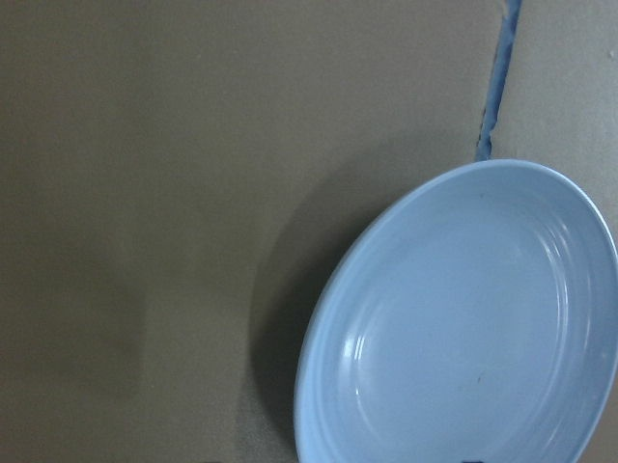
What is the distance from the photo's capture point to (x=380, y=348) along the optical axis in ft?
0.707

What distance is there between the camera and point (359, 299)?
0.204 meters

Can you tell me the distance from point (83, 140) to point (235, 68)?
61 millimetres

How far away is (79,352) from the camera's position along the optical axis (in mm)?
166

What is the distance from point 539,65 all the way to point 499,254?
10.2cm

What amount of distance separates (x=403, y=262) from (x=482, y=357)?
0.262ft

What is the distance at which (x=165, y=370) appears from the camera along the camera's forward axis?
180 millimetres

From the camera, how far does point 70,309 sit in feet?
0.533

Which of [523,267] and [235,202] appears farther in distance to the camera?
[523,267]

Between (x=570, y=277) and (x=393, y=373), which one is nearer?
(x=393, y=373)

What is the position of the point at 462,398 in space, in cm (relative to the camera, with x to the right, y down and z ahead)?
(8.2, 8.9, 24.2)

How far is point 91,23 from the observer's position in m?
0.152

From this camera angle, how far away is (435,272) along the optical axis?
22.3 centimetres

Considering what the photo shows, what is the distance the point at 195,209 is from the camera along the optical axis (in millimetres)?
176

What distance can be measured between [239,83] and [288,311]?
0.319 feet

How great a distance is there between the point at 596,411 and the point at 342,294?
19.1 cm

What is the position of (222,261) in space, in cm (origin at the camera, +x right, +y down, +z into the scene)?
(-3.5, 1.1, 18.3)

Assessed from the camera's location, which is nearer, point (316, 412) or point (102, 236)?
point (102, 236)

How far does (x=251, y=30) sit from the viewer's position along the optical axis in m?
0.174

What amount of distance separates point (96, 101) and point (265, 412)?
144 millimetres

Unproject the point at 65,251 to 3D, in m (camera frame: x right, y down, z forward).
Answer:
(-0.087, 0.006, 0.159)

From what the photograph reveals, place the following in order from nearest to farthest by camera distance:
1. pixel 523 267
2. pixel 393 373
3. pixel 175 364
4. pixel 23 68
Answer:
pixel 23 68 → pixel 175 364 → pixel 393 373 → pixel 523 267

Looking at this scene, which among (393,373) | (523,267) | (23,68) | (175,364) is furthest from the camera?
(523,267)
